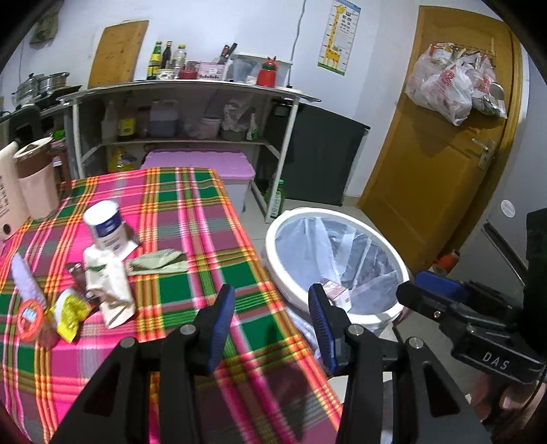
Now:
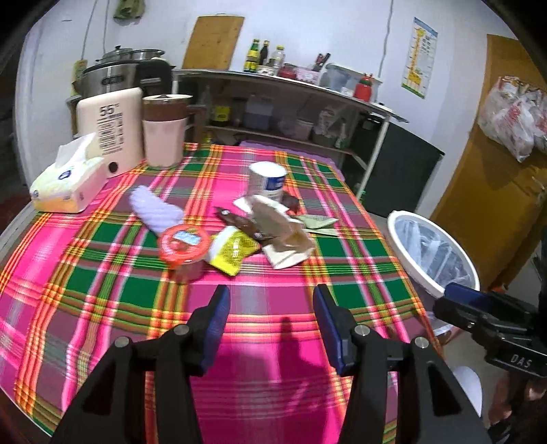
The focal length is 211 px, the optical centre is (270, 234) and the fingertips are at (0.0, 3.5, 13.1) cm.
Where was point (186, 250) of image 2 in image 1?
[28, 328]
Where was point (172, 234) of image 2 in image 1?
[22, 311]
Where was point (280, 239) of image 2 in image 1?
[104, 298]
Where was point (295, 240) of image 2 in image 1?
[112, 300]
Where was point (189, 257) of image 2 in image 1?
[30, 335]
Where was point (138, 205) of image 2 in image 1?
[14, 274]
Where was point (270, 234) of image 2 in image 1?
[96, 294]
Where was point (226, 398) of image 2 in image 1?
out of view
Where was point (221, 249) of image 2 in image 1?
[61, 316]
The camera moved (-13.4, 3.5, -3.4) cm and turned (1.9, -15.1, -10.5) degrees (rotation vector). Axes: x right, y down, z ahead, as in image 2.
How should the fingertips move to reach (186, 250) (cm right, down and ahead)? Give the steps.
Same point in image 1: (28, 328)
Lens distortion: too large to triangulate
Depth ~ 15.7 cm
Right of the camera ~ -6.6 cm
Down from the camera ~ 1.2 cm
Offset = (right, down, depth) - fingertips = (-6.6, 1.2, 15.7) - (0.0, 3.5, 13.1) = (-6.6, -2.3, 2.6) cm
Would closing now pinch that exact spot? no
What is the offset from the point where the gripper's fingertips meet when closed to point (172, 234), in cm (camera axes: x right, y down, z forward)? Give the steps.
Same point in image 1: (22, 311)
Lens distortion: too large to triangulate
Depth ~ 16.8 cm
Right of the camera ~ -8.4 cm
Down from the camera ~ -0.1 cm
Offset = (right, down, depth) - fingertips = (-8.4, -0.1, 16.8) - (0.0, 3.5, 13.1) = (-8.4, -3.6, 3.7) cm
Would closing now pinch that exact spot? no
